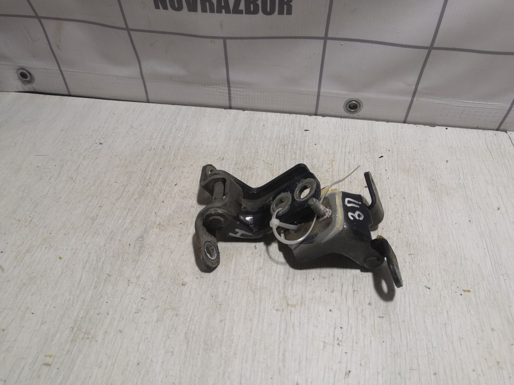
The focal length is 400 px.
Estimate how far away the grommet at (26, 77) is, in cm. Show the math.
Edges: (17, 70), (33, 82)
True size ≈ 2.7 cm
Size in pixels = √((33 − 17)² + (82 − 70)²) = 20 px
Distance = focal length × true size ÷ size in pixels = 400 × 2.7 ÷ 20 = 54.0 cm
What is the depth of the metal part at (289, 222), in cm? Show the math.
Edges: (195, 242), (397, 259)
True size ≈ 18.2 cm
Size in pixels = √((397 − 195)² + (259 − 242)²) = 203 px
Distance = focal length × true size ÷ size in pixels = 400 × 18.2 ÷ 203 = 35.9 cm
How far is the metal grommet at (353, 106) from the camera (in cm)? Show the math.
Edges: (343, 106), (362, 106)
True size ≈ 2.3 cm
Size in pixels = 362 − 343 = 19 px
Distance = focal length × true size ÷ size in pixels = 400 × 2.3 ÷ 19 = 48.4 cm
